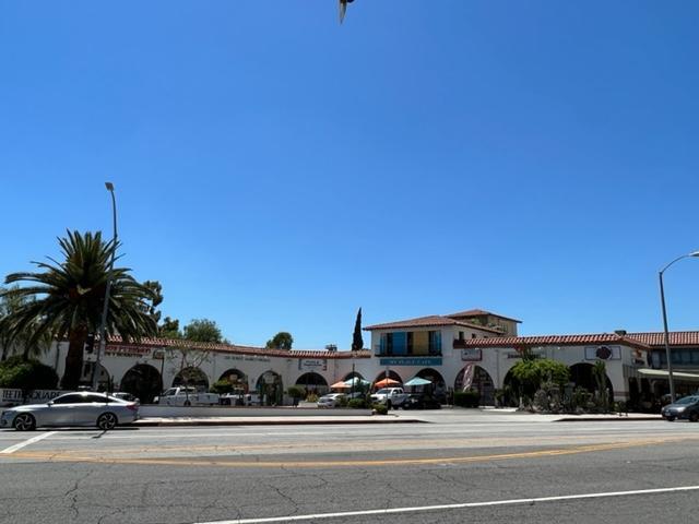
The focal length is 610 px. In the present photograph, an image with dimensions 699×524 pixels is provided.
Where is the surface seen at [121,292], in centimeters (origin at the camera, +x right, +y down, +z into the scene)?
(-1226, 162, 3278)

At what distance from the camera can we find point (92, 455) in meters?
12.4

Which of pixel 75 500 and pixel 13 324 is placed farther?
pixel 13 324

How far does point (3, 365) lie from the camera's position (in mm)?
30906

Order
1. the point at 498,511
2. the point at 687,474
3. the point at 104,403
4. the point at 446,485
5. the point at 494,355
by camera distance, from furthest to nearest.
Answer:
the point at 494,355 > the point at 104,403 > the point at 687,474 > the point at 446,485 > the point at 498,511

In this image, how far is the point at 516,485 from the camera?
30.9 ft

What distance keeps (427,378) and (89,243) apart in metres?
32.9

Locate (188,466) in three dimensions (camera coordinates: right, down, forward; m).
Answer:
(-2.87, 3.65, 10.86)

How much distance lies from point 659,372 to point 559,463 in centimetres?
3878

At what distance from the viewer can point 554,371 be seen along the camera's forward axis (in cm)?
4156

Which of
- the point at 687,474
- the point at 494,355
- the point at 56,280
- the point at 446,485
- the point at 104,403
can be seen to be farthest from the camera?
the point at 494,355

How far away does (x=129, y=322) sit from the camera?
32875mm

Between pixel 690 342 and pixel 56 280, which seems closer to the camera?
pixel 56 280

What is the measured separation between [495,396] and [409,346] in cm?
1022

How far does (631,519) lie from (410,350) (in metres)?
48.3

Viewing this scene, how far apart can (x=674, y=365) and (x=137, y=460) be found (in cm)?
5140

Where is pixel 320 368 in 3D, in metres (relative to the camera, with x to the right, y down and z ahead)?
(-2.74, 10.09, 57.69)

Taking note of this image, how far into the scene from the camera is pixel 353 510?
7.41 metres

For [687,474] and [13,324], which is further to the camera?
[13,324]

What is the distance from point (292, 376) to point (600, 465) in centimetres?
4579

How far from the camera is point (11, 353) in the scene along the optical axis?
38.4m

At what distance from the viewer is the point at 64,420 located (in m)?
20.6

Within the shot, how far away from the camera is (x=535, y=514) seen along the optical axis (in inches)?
290
